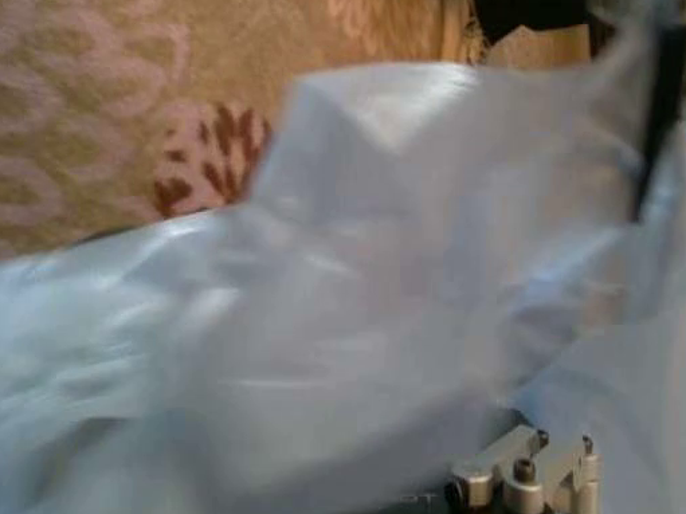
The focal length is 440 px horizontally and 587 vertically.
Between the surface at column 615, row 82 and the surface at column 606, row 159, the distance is 23 millimetres.
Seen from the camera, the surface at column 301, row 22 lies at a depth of 633 millimetres.
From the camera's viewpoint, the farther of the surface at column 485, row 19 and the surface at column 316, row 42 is the surface at column 485, row 19.
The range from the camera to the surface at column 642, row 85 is 175 millimetres.
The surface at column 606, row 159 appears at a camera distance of 184 millimetres.
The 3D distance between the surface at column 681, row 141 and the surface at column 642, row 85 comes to 26 millimetres.
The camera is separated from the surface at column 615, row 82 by 176 millimetres.
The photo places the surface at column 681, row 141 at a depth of 181 millimetres.
